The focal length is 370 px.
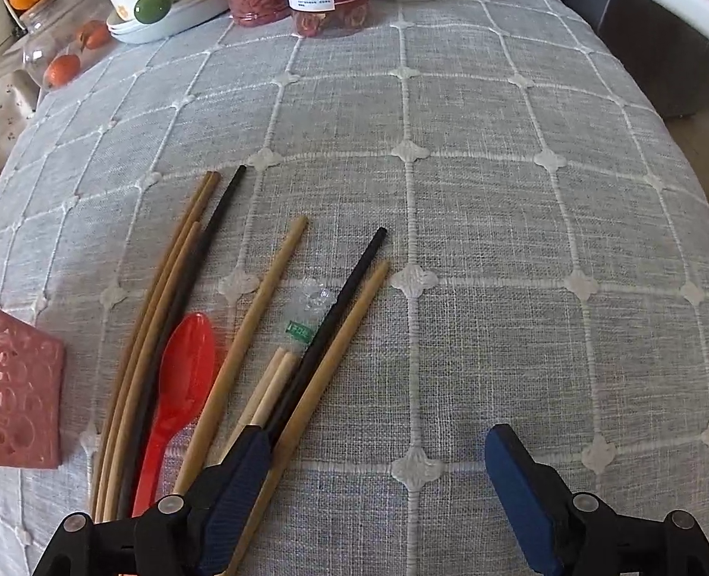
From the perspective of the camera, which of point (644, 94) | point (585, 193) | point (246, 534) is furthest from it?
point (644, 94)

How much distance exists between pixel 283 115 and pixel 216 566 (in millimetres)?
203

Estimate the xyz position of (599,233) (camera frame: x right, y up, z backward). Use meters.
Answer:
(0.111, 0.029, -0.141)

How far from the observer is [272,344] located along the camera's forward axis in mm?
136

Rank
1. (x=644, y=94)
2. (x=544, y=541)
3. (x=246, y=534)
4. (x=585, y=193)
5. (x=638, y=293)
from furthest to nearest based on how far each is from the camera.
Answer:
1. (x=644, y=94)
2. (x=585, y=193)
3. (x=638, y=293)
4. (x=246, y=534)
5. (x=544, y=541)

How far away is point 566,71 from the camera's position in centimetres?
19.0

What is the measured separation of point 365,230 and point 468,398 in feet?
0.258

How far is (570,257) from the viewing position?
0.138 meters

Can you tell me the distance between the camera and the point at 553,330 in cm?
12.7

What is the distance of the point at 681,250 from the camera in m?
0.133

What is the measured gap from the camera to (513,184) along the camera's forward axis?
0.156m

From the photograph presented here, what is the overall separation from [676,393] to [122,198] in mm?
299

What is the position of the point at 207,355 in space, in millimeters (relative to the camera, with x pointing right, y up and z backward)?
(-57, -25, -131)

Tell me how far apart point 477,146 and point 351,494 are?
164 millimetres

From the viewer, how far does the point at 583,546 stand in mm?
51

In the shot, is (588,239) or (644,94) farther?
(644,94)

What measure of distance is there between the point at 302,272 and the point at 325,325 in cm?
2.6

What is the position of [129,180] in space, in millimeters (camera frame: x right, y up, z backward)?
(-135, 69, -184)

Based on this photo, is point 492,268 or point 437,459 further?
point 492,268

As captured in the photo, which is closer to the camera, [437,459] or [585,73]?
[437,459]

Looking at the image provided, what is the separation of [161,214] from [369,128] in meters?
0.115

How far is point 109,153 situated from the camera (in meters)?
0.199

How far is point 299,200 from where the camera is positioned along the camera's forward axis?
0.531 ft
